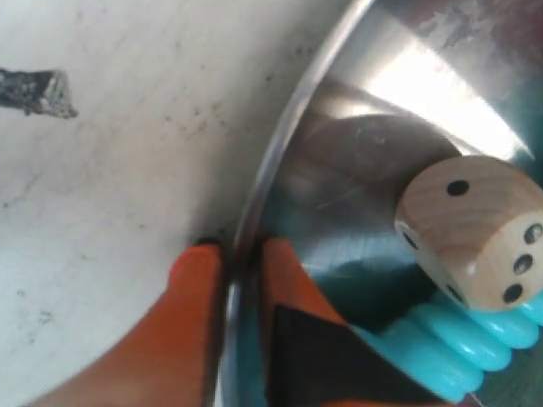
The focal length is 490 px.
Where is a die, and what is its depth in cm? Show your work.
Location: (479, 232)
Endpoints: (432, 280), (532, 180)
Apparent size = √((532 - 432)² + (280 - 180)²) = 141 px
Real size ≈ 3.1 cm
Distance = focal length × real size / apparent size = 490 × 3.1 / 141 = 10.8 cm
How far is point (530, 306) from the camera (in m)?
0.117
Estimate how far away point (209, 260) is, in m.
0.102
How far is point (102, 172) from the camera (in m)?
0.107
